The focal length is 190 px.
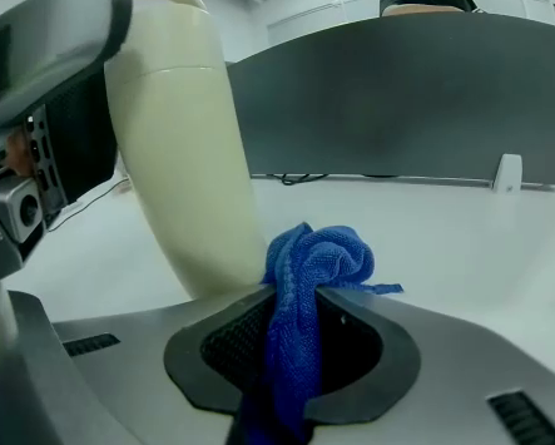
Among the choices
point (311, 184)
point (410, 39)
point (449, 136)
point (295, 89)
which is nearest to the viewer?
point (410, 39)

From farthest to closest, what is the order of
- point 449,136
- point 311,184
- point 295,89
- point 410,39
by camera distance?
point 311,184, point 295,89, point 449,136, point 410,39

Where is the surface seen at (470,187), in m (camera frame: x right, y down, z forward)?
(0.296, -0.044, 0.206)

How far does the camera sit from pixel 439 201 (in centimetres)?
20.8

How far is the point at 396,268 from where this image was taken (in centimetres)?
16.1

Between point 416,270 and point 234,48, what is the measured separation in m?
2.943

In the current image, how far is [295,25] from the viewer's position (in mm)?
1676

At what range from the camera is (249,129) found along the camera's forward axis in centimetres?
36.5

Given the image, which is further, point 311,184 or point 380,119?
point 311,184

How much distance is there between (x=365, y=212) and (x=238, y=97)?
1.064 feet

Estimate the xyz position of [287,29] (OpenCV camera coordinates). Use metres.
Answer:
(0.080, -2.523, 1.749)

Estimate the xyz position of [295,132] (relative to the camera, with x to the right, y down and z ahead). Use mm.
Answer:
(31, -166, 323)

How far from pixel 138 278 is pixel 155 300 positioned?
72 millimetres

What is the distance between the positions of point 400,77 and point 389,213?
0.193 meters

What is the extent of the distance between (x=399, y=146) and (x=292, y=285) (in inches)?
10.72

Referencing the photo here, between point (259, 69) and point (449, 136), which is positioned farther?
point (259, 69)

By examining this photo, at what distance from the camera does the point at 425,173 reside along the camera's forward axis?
24.1cm

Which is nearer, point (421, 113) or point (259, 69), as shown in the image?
point (421, 113)

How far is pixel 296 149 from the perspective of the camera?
1.133 feet

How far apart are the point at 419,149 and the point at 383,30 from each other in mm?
182

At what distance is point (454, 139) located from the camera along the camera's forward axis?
18.9 centimetres

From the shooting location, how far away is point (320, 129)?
29.6 centimetres

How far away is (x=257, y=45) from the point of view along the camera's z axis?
2069 millimetres
